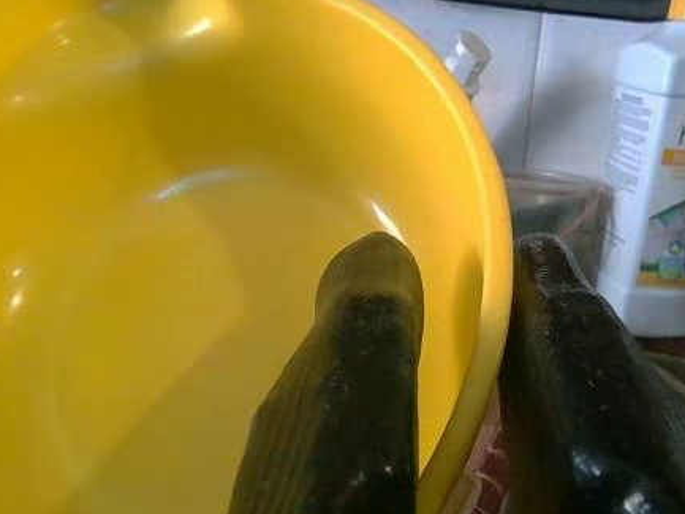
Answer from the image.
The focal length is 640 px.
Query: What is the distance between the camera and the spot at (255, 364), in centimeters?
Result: 14.4 centimeters
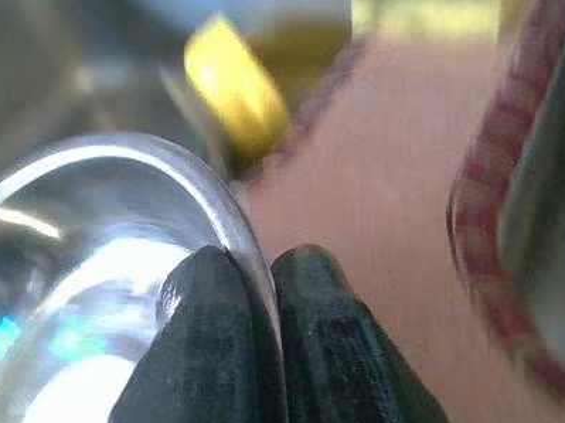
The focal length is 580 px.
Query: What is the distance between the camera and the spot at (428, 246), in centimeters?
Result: 18.7 centimeters
